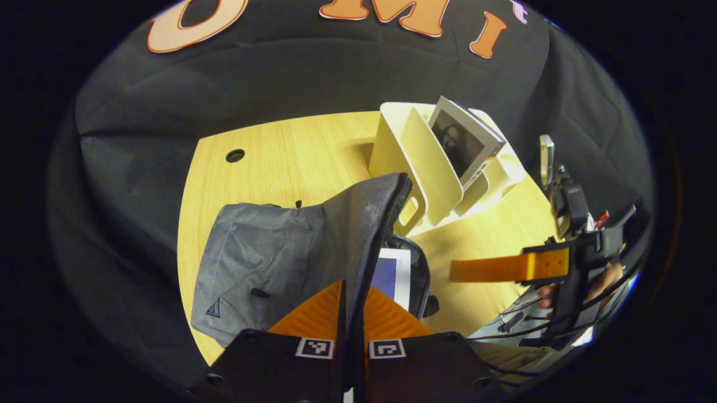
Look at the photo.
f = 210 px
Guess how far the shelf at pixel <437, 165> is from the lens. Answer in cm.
39.0 cm.
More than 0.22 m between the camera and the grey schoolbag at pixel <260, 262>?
Yes.
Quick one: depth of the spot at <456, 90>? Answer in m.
0.558 m.
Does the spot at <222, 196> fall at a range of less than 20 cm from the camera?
No.
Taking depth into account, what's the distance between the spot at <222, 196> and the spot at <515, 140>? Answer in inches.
46.6 in.
